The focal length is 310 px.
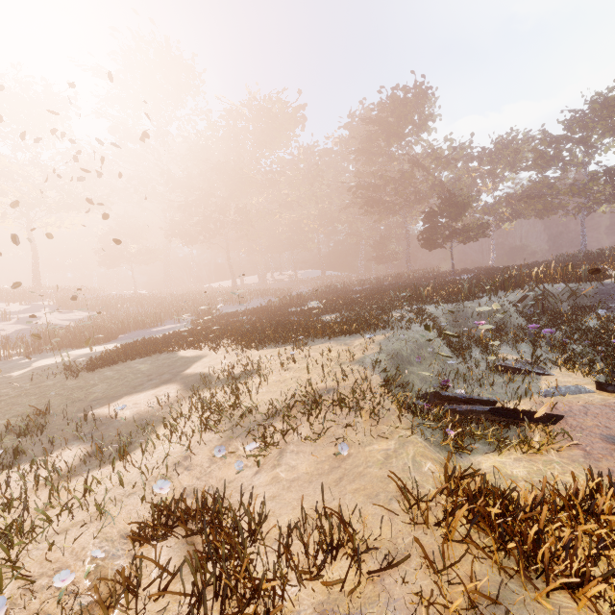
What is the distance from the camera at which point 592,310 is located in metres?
13.6

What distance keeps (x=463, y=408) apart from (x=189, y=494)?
202 inches

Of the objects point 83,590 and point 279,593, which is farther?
point 83,590

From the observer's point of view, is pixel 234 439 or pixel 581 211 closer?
pixel 234 439

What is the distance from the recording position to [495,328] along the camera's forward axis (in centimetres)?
1284

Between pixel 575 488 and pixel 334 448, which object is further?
pixel 334 448

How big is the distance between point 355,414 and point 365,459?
1.01 m

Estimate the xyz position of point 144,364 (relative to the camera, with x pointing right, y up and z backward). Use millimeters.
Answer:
(-6195, -2175, -11695)

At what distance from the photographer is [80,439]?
7039 millimetres

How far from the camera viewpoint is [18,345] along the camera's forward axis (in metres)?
18.8

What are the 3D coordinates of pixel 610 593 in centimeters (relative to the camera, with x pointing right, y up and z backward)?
(262, -247, -266)

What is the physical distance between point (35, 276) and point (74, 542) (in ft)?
163

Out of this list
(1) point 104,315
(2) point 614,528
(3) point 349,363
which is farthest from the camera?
(1) point 104,315

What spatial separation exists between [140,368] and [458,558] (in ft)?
36.7

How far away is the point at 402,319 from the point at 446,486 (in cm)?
861

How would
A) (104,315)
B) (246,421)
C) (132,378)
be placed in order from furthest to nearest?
(104,315)
(132,378)
(246,421)

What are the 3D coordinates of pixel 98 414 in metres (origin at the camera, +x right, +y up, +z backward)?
(-5.53, -2.83, -8.13)

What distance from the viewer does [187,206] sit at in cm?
4450

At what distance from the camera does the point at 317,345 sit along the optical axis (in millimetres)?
10383

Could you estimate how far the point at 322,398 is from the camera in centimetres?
605

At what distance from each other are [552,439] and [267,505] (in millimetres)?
4689

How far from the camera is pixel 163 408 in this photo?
8031 mm

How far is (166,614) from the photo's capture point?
305cm
